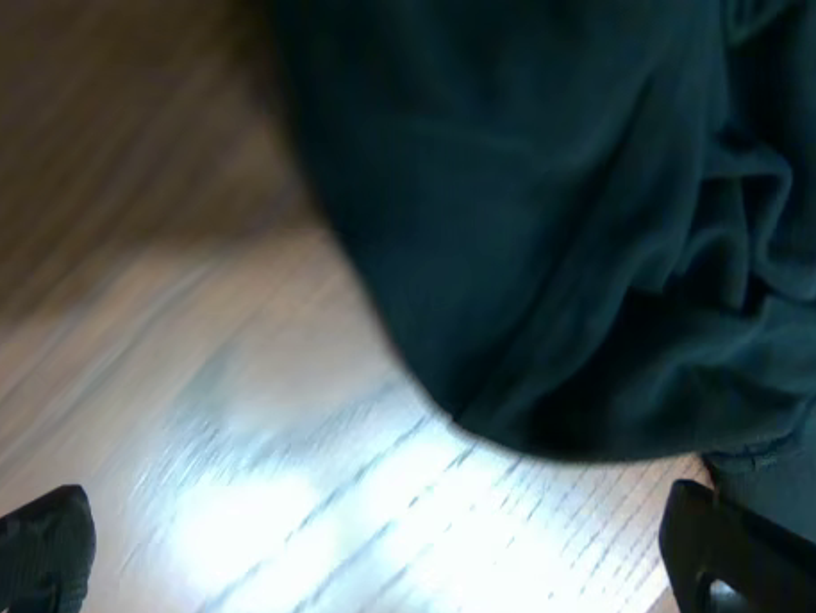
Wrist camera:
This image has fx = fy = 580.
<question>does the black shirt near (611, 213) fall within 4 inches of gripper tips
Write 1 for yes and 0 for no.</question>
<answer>0</answer>
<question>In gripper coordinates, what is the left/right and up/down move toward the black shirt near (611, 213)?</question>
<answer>right: 2.8 inches and up: 1.1 inches</answer>
